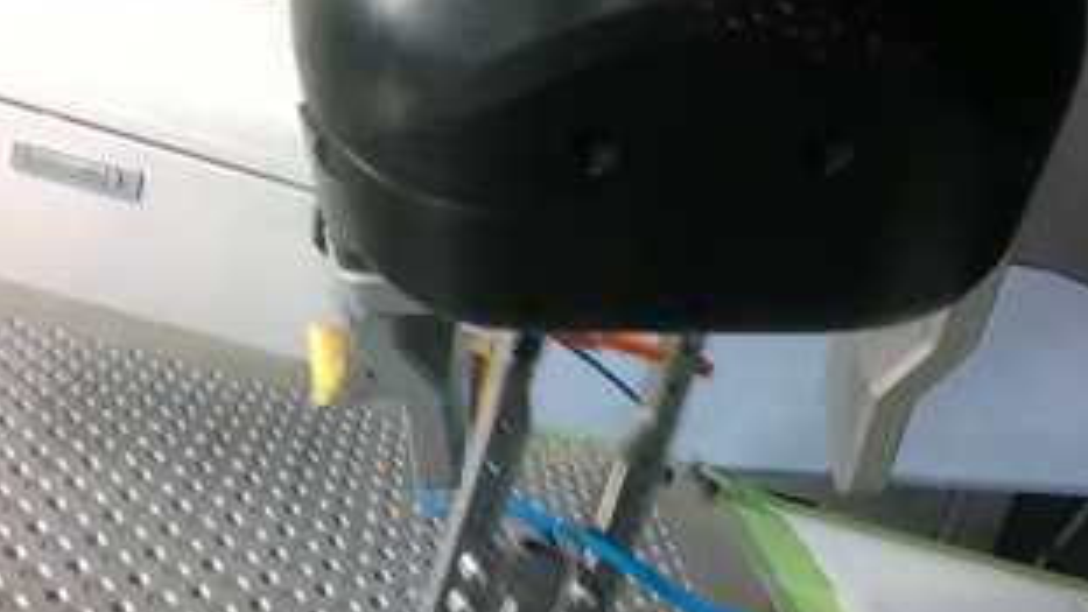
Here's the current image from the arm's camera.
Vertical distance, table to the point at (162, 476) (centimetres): 0.0
